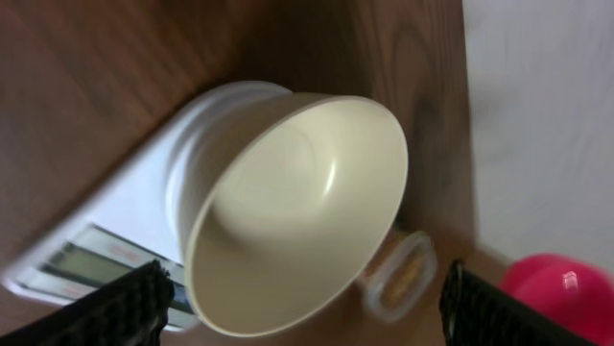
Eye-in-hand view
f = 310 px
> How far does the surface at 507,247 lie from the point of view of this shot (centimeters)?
79.5 centimeters
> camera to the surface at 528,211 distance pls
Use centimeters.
60.1 centimeters
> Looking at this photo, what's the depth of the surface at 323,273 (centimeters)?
25.4 centimeters
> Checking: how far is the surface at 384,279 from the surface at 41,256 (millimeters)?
327 millimeters
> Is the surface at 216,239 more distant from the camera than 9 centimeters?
yes
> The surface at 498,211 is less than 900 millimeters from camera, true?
yes
